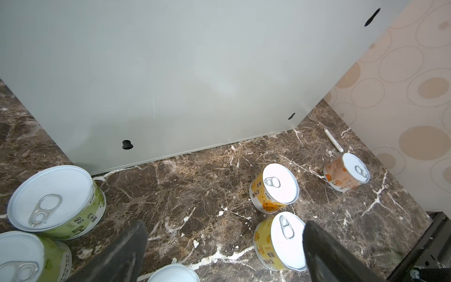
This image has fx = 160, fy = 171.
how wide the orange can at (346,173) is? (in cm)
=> Looks like 9.8 centimetres.
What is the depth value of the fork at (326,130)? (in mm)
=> Maybe 531 millimetres.
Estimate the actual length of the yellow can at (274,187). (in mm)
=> It's 95 millimetres long.
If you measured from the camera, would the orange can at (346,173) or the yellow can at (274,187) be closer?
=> The closer one is the yellow can.
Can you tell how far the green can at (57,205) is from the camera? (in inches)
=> It's about 7.4 inches away.
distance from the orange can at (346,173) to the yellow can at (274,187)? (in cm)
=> The distance is about 21.8 centimetres.
